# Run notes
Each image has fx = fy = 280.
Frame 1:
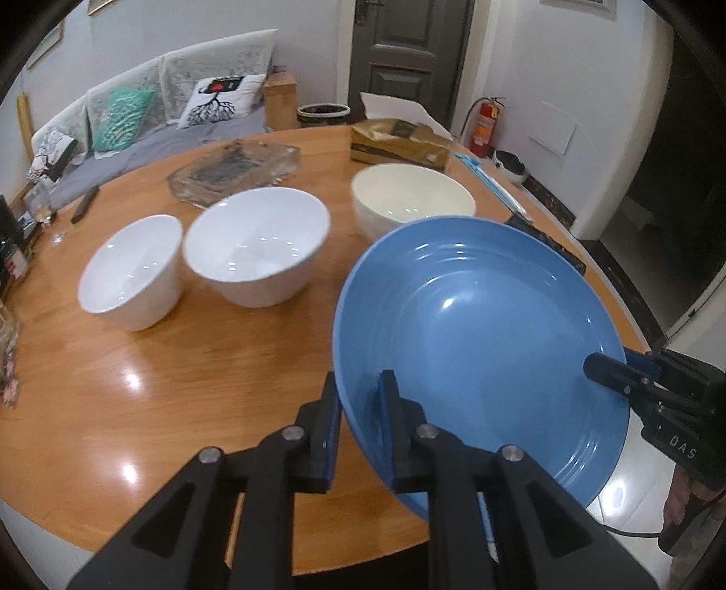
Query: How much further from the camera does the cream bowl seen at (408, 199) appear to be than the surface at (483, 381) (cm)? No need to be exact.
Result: 13 centimetres
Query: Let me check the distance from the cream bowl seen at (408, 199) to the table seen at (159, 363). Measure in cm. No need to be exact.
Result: 30 centimetres
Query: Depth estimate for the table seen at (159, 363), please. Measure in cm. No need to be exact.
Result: 18 centimetres
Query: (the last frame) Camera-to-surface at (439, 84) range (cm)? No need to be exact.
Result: 154 centimetres
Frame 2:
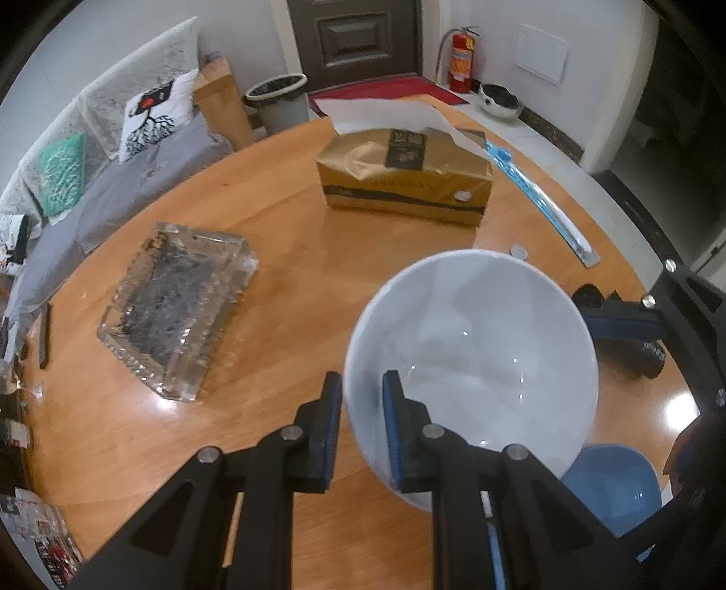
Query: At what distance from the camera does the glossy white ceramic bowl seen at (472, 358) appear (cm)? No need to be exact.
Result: 14 centimetres
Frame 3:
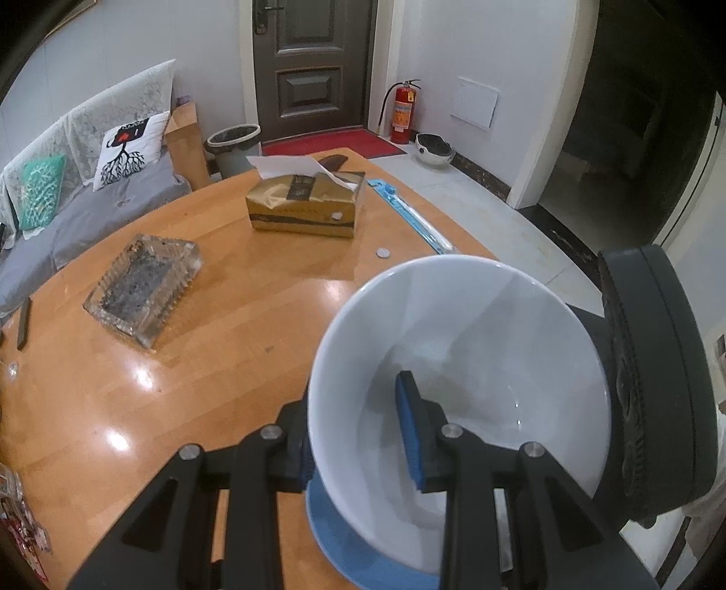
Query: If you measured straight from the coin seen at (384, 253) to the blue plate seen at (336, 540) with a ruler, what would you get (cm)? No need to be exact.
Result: 33 centimetres
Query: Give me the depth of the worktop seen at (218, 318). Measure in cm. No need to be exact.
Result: 30 centimetres
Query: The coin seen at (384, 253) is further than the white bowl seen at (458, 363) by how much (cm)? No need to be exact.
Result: 24 centimetres
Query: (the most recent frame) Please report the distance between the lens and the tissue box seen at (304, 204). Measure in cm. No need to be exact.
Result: 34 centimetres
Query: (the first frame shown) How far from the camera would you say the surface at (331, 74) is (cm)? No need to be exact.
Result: 122 centimetres
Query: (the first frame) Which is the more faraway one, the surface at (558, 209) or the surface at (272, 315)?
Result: the surface at (558, 209)
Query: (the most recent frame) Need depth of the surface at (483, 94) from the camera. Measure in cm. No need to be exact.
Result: 110 centimetres
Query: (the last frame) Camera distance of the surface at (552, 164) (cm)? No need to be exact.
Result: 116 centimetres
